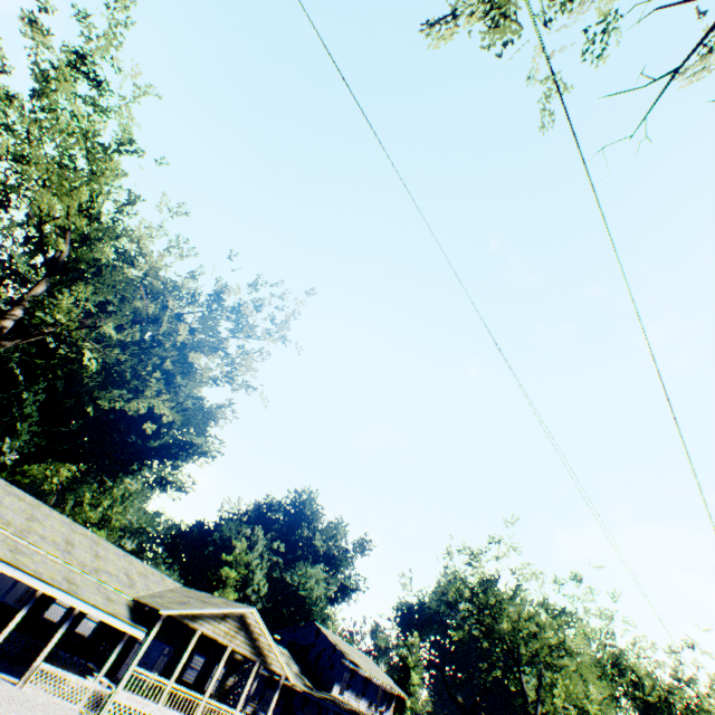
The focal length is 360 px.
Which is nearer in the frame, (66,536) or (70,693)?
(70,693)

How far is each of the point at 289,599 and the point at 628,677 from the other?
160 feet

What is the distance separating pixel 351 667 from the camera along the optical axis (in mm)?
36969

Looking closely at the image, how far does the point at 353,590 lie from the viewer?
56.4m

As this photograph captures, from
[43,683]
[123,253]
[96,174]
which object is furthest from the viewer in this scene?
[43,683]

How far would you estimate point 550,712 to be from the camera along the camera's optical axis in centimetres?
3281

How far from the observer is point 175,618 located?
2162 centimetres

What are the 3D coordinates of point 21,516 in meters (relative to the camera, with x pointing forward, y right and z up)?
(21.27, -19.97, -9.47)

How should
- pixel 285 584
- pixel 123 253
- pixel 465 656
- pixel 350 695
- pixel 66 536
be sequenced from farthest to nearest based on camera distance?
pixel 465 656 > pixel 285 584 > pixel 350 695 > pixel 66 536 > pixel 123 253

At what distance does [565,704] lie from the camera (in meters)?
32.2

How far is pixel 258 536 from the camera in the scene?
54.5 meters

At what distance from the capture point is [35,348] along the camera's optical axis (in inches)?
1549

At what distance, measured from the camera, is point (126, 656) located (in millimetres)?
21359

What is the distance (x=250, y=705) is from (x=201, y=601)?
13.7 meters

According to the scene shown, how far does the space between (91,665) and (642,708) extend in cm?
6187

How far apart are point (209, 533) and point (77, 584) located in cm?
4192

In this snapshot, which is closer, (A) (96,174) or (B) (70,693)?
(A) (96,174)

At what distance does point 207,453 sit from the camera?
4988 cm

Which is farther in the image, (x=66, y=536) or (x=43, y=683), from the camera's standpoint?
(x=66, y=536)

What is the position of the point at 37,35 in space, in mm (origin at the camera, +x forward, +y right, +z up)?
(12984, -11625, 11706)

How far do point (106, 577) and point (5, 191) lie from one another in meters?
21.7

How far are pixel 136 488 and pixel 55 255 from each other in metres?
70.8

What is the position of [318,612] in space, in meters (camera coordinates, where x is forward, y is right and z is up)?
(51.78, -5.58, -36.98)
